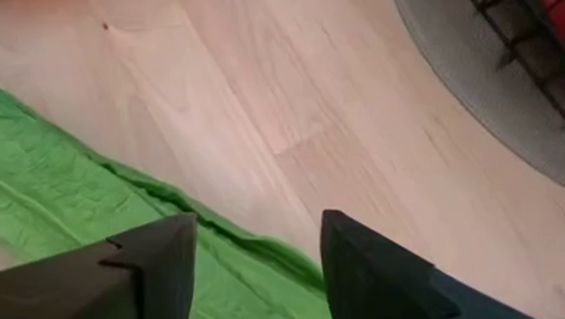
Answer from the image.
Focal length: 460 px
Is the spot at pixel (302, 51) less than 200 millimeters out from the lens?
No.

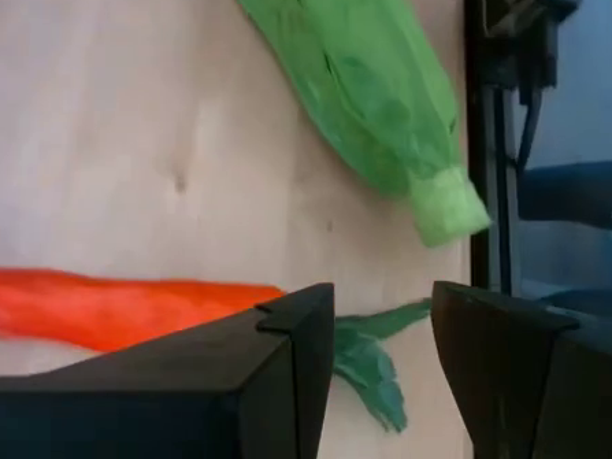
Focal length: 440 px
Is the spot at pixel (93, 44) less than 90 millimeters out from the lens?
No.

